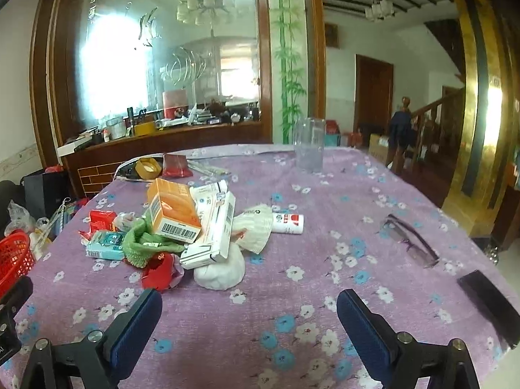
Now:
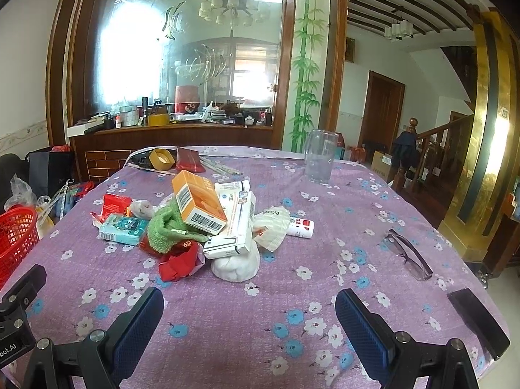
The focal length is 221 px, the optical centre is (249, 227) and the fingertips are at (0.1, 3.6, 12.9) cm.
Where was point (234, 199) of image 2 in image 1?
[212, 202]
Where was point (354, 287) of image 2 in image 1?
[353, 284]
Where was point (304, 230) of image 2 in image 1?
[293, 226]
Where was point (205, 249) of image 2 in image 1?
[181, 259]
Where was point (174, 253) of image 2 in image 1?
[152, 266]
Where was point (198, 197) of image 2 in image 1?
[168, 206]
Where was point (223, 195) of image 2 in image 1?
[200, 199]
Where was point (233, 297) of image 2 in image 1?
[218, 307]
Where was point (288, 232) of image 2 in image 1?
[276, 230]
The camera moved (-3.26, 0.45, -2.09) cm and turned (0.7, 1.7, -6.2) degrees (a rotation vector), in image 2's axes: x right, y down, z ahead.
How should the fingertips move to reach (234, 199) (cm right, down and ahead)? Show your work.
Same point in image 1: (212, 202)
Lens distortion: small
Without the rotation = (212, 202) rotated by (-0.7, -1.7, 6.2) degrees = (208, 200)
Disparity in x = 208 - 234 = -26 px
Pixels from centre = 208 - 249 = -41 px
Depth = (focal length · move right - pixels from centre · move ahead) / disparity = (221 · (-3.26) - (-41) · (-2.09)) / (-26) = (-720.46 - 85.69) / (-26) = -806.15 / (-26) = 31.0 cm
Right of the camera = (x - centre x) · depth / focal length = (234 - 249) · 31.0 / 221 = -2.1 cm
Down from the camera = (y - centre y) · depth / focal length = (199 - 227) · 31.0 / 221 = -3.9 cm
Offset = (right, down, depth) - fingertips = (-2.1, -3.9, 31.0) - (0.1, 3.6, 12.9) = (-2.2, -7.5, 18.1) cm
Between the fingers? no
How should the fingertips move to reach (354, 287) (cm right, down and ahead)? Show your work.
Same point in image 1: (353, 284)
Lens distortion: too large to triangulate
Depth ≈ 27.5 cm
Right of the camera ≈ 14.7 cm
Down from the camera ≈ 8.5 cm
Offset = (right, down, depth) - fingertips = (14.7, 8.5, 27.5) - (0.1, 3.6, 12.9) = (14.6, 4.9, 14.6) cm
Between the fingers? no
